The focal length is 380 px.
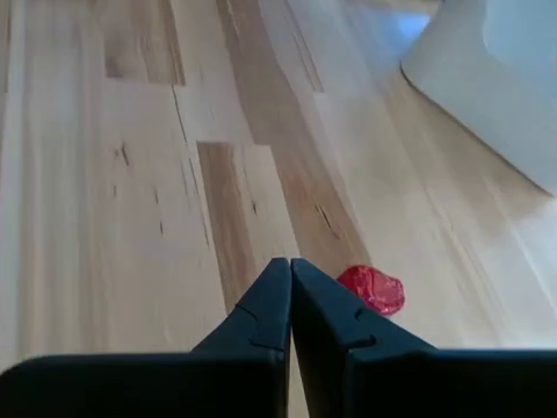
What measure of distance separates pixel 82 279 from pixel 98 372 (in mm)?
126

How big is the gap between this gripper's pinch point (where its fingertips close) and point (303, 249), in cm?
8.5

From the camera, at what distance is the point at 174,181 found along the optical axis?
0.182 meters

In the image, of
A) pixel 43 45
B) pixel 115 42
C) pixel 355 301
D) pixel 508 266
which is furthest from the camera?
pixel 508 266

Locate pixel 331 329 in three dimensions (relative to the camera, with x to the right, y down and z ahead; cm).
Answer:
(0.9, 2.1, 6.7)

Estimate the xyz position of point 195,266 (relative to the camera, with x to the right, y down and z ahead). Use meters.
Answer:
(-0.037, 0.026, 0.165)

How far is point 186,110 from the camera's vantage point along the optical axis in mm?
205

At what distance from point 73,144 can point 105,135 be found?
15 millimetres

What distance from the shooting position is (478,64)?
27.8 cm

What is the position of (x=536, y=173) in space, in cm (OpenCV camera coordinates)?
(21.2, -2.9, 31.9)

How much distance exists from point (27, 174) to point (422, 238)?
0.702 ft

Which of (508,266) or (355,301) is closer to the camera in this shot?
(355,301)

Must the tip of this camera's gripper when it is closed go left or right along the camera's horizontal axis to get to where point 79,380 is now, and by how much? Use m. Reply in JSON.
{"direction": "left", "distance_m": 0.023}

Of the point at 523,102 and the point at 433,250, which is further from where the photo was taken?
the point at 523,102

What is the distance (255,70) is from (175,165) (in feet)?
0.324

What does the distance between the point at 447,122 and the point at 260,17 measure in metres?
0.171

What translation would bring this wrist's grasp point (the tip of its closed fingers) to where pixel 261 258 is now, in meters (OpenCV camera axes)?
(-0.013, 0.005, 0.072)

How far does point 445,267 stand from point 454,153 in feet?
0.352

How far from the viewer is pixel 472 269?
0.789ft

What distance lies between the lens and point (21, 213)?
0.475ft

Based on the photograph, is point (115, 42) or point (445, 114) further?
point (445, 114)

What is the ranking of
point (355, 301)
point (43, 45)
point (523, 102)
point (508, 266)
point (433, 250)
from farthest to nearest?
point (523, 102), point (508, 266), point (433, 250), point (43, 45), point (355, 301)

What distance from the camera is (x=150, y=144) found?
185mm

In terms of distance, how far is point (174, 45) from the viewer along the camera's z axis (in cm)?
22.6

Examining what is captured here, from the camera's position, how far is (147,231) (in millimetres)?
164

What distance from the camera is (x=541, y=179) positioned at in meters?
0.321

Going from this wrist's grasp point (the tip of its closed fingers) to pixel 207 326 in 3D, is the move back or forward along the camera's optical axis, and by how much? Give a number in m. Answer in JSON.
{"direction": "forward", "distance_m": 0.046}
